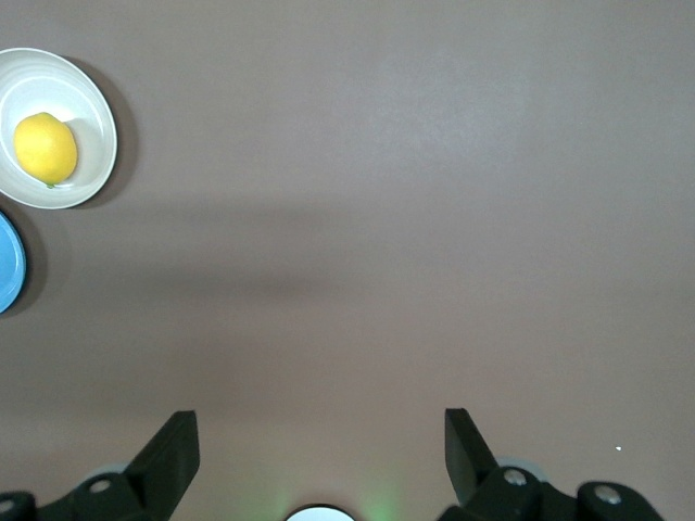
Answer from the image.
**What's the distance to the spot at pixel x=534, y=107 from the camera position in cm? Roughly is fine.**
54 centimeters

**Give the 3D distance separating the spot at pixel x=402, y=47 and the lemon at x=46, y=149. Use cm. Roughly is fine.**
46 centimeters

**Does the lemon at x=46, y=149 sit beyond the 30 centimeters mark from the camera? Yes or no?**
yes

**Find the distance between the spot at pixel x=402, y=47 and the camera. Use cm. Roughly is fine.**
53 centimeters

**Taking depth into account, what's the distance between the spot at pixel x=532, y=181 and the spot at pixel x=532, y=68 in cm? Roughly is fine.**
14 centimeters

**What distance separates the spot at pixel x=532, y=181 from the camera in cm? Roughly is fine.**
56 centimeters

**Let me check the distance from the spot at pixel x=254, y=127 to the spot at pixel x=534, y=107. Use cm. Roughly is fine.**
37 centimeters

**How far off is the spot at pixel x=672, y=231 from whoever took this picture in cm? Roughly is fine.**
57 centimeters

